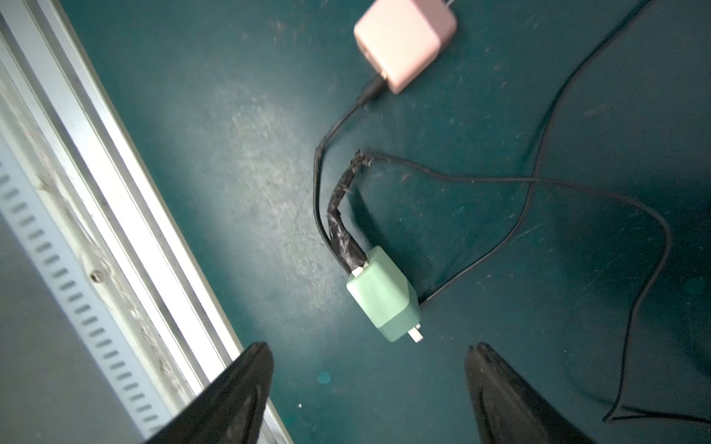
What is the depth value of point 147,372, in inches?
8.2 inches
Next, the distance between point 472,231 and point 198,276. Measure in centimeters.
21.9 centimeters
